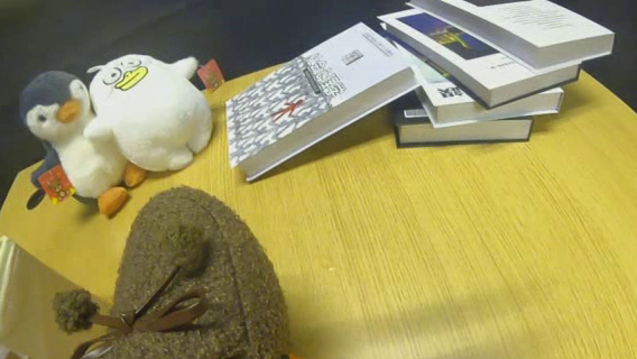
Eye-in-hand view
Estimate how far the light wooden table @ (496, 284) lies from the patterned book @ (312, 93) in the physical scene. Approx. 31.6cm.
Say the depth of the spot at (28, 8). Approx. 50.9cm.
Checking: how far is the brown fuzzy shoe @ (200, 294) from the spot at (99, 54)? Approx. 75.8cm.
